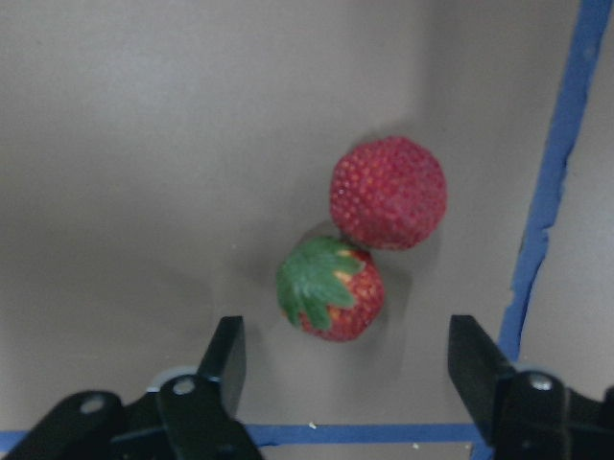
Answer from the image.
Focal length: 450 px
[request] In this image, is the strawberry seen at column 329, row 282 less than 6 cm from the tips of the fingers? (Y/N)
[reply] Y
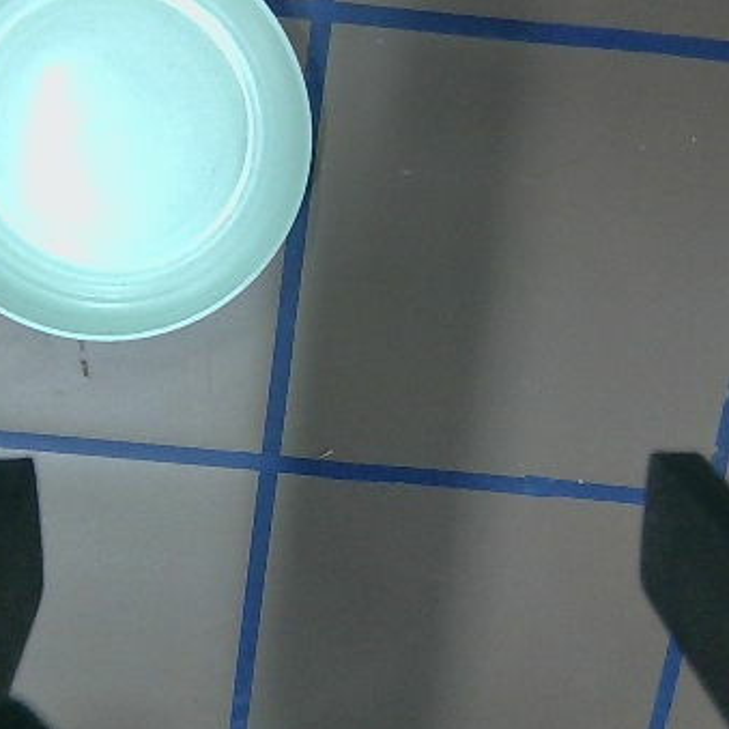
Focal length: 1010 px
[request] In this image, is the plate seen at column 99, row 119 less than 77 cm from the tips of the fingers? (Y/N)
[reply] Y
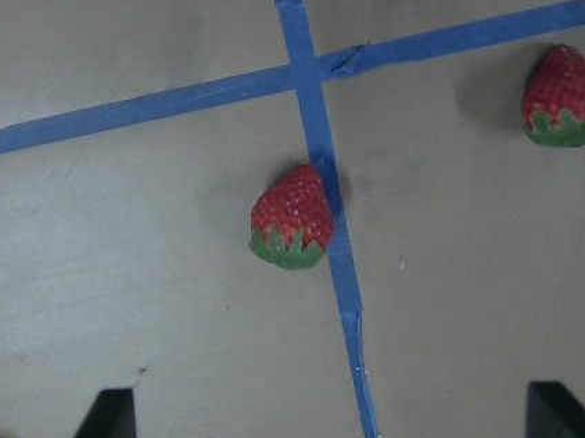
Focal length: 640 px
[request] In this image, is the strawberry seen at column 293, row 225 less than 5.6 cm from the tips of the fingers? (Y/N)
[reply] N
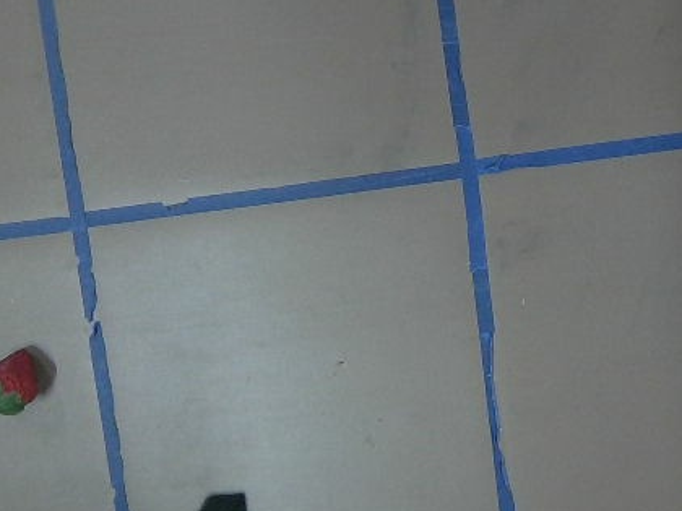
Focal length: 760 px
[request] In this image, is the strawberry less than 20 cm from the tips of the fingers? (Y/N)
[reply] N
